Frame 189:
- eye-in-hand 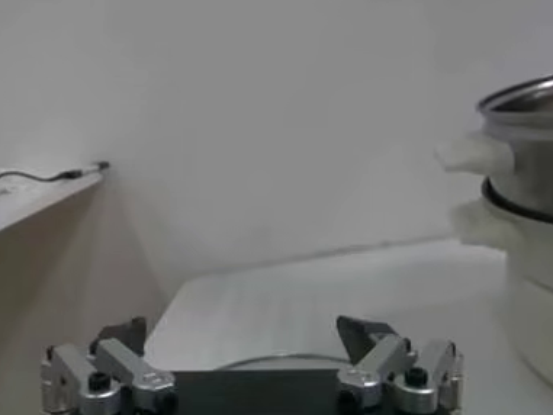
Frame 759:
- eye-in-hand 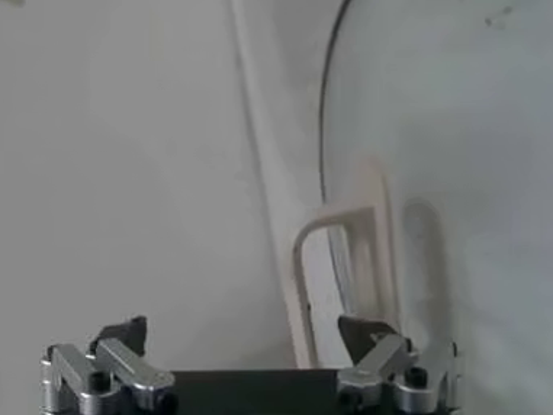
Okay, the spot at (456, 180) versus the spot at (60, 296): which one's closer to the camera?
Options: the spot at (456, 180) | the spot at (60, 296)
the spot at (456, 180)
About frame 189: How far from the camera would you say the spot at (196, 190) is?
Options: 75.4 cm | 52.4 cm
75.4 cm
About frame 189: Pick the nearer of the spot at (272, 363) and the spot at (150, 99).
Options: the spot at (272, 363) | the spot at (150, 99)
the spot at (272, 363)
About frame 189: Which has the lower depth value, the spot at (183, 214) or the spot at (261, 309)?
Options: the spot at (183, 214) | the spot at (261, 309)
the spot at (261, 309)
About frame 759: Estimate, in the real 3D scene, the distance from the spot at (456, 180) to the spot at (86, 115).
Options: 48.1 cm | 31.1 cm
48.1 cm
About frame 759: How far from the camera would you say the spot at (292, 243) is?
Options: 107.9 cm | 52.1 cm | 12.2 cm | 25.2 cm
52.1 cm
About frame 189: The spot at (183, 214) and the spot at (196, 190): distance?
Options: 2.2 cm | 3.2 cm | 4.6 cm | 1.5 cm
4.6 cm
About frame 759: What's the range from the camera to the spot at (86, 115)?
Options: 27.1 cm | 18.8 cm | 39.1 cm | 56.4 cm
56.4 cm
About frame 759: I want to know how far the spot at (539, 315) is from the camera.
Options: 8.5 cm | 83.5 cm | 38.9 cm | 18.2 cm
18.2 cm
